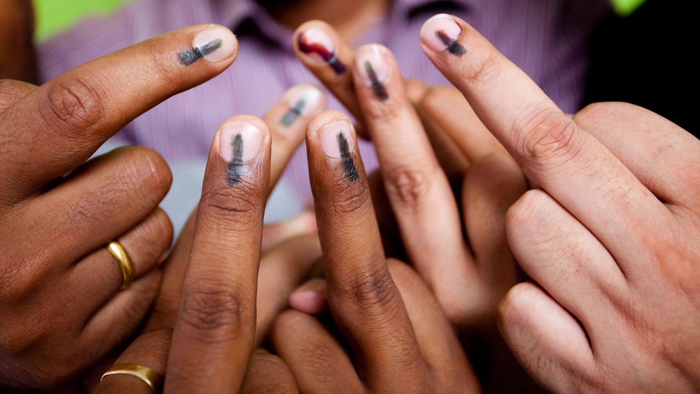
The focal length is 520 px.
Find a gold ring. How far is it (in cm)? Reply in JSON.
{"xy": [139, 374], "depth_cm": 17.2}
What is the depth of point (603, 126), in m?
0.192
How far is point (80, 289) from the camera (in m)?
0.202
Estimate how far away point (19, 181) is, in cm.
17.8
